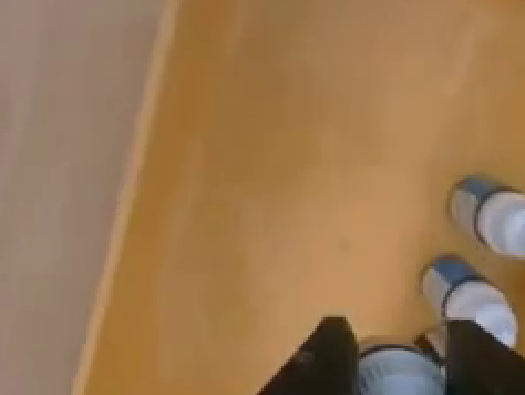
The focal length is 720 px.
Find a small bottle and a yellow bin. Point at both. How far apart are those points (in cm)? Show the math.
Small bottle: pixel (499, 214), depth ≈ 20.1 cm
Yellow bin: pixel (455, 12), depth ≈ 21.4 cm
Gap across the image ≈ 6.2 cm
Depth gap = 21.4 - 20.1 = 1.3 cm
Total distance = √(gap across the image² + depth gap²) = √(6.2² + 1.3²) = 6.3 cm
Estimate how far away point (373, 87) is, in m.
0.217
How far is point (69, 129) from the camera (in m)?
0.206
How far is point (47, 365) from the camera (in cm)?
22.4
